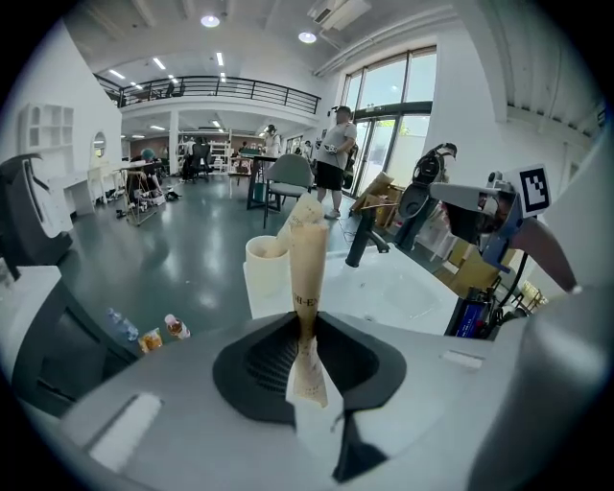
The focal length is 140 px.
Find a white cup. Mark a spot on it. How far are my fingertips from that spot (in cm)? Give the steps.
Where the fingertips would meet: pixel (315, 308), depth ≈ 11.0 cm
White cup: pixel (267, 273), depth ≈ 25.0 cm
Ahead = object depth - fingertip depth = 25.0 - 11.0 = 14.0 cm
Right of the fingertips ≈ -7.7 cm
Down from the fingertips ≈ 0.4 cm
Distance = sqrt(ahead^2 + right^2 + down^2) = sqrt(14.0^2 + (-7.7)^2 + 0.4^2) = 16.0 cm
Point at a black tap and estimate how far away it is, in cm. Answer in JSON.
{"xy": [366, 232], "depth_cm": 36.3}
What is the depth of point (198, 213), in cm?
161.1
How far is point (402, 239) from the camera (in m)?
1.810
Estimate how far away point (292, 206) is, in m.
2.400
